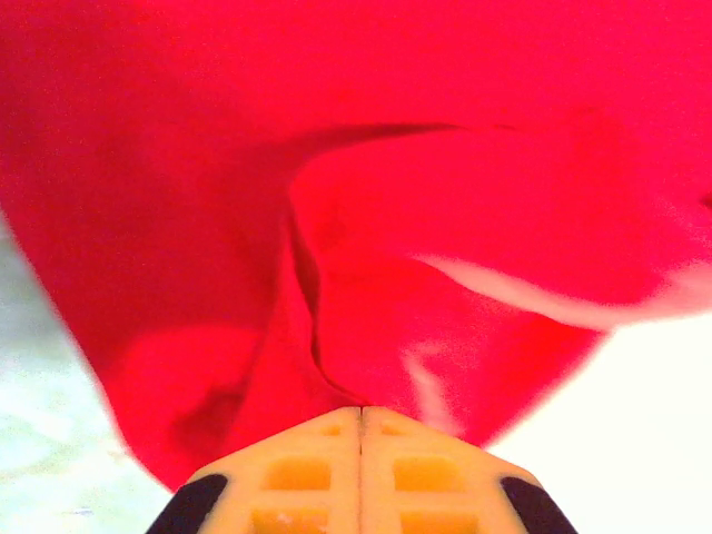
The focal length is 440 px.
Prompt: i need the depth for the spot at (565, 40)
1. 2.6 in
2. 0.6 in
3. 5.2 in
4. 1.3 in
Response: 3.

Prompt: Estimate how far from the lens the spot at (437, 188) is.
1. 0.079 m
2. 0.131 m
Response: 2.

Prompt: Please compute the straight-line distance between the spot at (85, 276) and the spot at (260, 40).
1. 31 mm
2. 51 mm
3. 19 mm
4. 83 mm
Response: 4.

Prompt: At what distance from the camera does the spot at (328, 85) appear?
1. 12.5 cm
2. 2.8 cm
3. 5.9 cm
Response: 1.

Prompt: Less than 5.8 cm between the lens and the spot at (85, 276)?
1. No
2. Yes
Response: 1.

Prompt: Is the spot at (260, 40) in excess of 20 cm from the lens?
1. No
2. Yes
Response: 1.

